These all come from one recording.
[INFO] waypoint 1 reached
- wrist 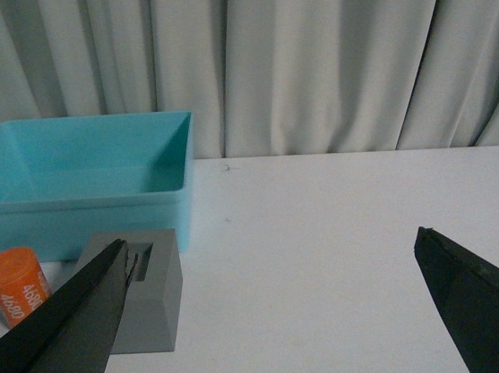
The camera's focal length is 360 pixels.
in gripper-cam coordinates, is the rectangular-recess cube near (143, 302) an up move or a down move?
Down
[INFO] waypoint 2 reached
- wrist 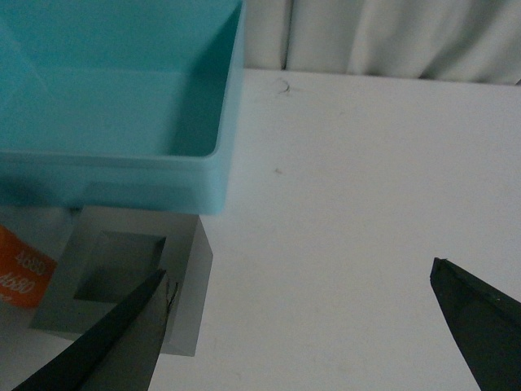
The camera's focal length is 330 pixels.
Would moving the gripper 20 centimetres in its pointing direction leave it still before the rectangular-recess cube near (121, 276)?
No
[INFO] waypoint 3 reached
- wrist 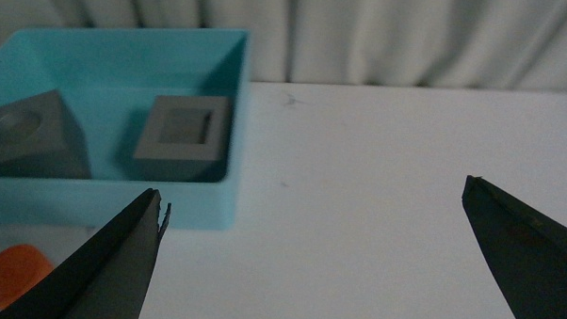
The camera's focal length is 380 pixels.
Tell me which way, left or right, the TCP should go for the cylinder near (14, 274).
Left
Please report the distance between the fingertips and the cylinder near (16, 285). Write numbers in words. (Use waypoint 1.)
Thirty-two centimetres
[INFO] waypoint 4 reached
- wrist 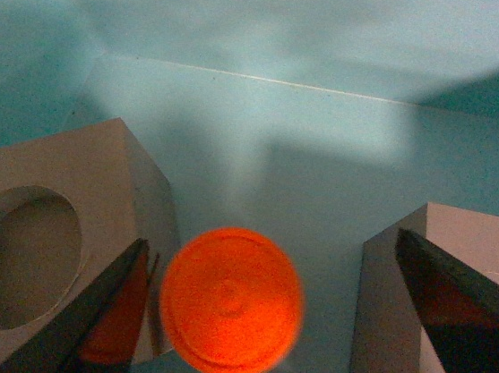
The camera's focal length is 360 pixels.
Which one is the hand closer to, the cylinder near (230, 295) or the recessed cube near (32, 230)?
The cylinder
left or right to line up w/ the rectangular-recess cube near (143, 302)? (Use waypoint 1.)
Left
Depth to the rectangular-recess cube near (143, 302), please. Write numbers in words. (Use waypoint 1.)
Thirty centimetres
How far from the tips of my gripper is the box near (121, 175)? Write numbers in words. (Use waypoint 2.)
Twenty-one centimetres
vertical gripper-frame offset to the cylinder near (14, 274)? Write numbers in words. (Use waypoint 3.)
Nineteen centimetres down
